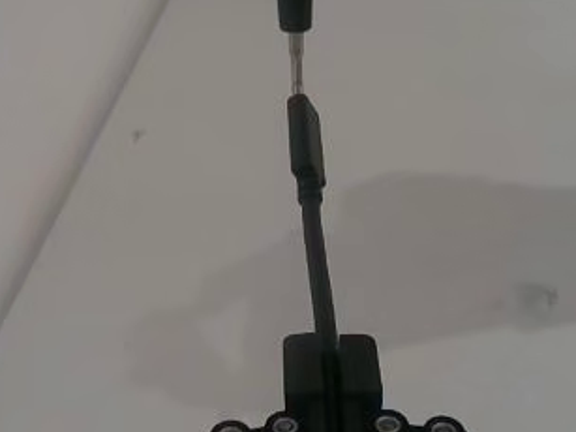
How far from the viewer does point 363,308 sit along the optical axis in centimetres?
32.5

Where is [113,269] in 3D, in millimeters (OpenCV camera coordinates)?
(-92, 28, 392)

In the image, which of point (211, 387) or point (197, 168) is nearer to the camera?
point (211, 387)

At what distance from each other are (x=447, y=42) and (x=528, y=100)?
7.4 centimetres

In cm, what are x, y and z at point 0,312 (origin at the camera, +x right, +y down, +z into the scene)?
(-15.7, 5.3, 40.5)

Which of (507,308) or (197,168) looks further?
(197,168)

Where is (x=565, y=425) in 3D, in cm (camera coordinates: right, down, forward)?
(10.2, 7.7, 26.5)

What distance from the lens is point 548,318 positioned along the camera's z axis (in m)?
0.296

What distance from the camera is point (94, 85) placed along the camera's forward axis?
0.501 meters

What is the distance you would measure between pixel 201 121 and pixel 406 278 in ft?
0.598

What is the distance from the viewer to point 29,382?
1.189 ft

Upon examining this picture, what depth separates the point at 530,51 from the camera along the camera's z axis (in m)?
0.415

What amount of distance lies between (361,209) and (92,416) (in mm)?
159

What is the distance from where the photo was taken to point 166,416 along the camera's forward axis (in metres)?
0.324

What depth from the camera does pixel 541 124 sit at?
372 millimetres

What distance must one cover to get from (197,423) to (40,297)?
131 mm

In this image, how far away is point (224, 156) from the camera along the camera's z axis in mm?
423

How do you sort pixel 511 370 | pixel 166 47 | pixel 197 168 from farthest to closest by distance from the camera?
pixel 166 47, pixel 197 168, pixel 511 370

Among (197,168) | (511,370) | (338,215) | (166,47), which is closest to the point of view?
(511,370)

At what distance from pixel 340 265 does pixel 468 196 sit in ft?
0.229

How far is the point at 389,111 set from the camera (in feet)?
1.338

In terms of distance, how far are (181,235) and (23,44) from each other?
15.7 cm

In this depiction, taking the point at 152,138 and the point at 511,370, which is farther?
the point at 152,138
